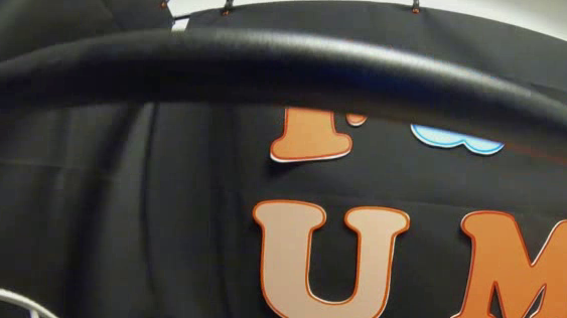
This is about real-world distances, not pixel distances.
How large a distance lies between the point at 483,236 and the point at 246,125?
1.967 ft

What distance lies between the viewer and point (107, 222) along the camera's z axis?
2.053ft

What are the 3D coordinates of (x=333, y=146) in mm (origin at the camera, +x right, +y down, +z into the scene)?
(106, -31, 687)

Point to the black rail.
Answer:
(288, 73)

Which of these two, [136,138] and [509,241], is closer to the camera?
[509,241]

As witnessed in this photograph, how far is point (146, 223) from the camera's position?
2.280 ft

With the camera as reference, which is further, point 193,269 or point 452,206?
point 193,269

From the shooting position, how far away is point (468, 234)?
1.772 feet

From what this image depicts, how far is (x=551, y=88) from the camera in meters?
0.641

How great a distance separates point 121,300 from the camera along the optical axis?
572mm

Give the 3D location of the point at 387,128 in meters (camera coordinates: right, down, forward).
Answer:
(0.218, -0.081, 0.670)

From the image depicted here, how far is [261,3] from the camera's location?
105.8 centimetres

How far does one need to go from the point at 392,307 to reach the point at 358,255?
0.140m

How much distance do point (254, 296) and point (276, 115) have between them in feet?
1.511

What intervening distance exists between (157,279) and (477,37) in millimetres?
1107

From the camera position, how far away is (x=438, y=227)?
1.844 feet

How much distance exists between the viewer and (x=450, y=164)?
60.4 centimetres
